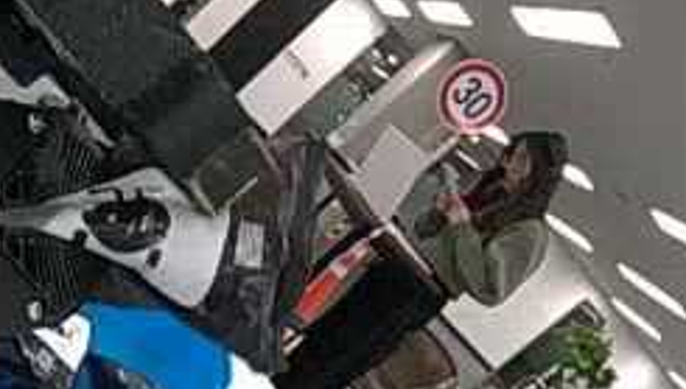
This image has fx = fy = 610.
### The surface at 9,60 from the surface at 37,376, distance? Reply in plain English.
About 0.9 feet.

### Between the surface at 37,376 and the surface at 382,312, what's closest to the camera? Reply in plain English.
The surface at 37,376 is nearer.

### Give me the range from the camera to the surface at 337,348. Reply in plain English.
6.7 feet, roughly.

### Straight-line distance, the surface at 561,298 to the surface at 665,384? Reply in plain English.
They're about 6.8 feet apart.

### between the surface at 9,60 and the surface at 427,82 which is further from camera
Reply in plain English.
It would be the surface at 427,82.

